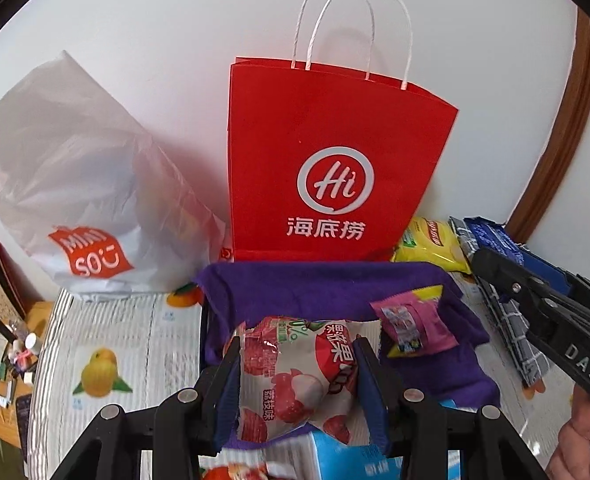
Which is the far one, the point at (411, 285) or the point at (113, 267)? Tell me briefly.

The point at (411, 285), by depth.

Where along the depth axis is the point at (378, 269), counting from the camera? Answer in metres. Tell me briefly.

Looks like 0.370 m.

Could you estimate how far the point at (221, 312) is from the camera? Answer in metres. Tell me briefly.

0.298 m.

how far away is the point at (411, 285) from the point at (413, 253)
Answer in metres. Tell me briefly.

approx 0.054 m

Please identify which of the point at (305, 178) and the point at (413, 253) is nearest the camera. Answer in a sentence.

The point at (305, 178) is the nearer one.

